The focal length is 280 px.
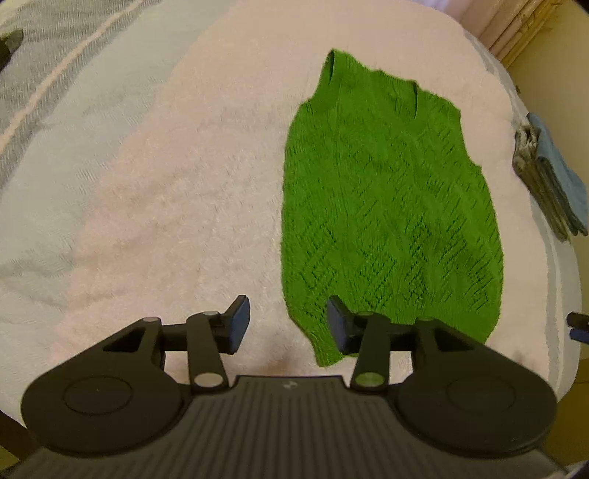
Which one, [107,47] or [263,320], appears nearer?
[263,320]

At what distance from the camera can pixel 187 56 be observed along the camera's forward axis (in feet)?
1.441

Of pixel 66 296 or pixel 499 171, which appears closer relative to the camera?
pixel 66 296

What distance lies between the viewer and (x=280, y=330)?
12.71 inches

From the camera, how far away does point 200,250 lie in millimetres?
332

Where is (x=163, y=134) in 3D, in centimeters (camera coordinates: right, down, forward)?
(-19.4, -15.4, 37.4)

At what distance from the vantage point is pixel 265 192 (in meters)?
0.374

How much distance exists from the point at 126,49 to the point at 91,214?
39.8 centimetres

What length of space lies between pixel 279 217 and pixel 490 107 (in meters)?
0.736

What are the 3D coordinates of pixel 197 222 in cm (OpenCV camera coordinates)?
(-12.0, -1.6, 34.2)

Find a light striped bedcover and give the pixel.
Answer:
(48, 121)

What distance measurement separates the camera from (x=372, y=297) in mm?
331

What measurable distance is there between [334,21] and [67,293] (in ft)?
2.723

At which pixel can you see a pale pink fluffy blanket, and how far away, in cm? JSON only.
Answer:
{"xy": [176, 191], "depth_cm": 35.0}

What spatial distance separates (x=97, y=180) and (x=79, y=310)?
188 millimetres

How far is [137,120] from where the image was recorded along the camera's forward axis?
37.5cm

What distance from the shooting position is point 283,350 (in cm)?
31.4

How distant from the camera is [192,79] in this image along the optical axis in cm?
42.0

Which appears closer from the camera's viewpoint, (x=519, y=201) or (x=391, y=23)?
(x=519, y=201)
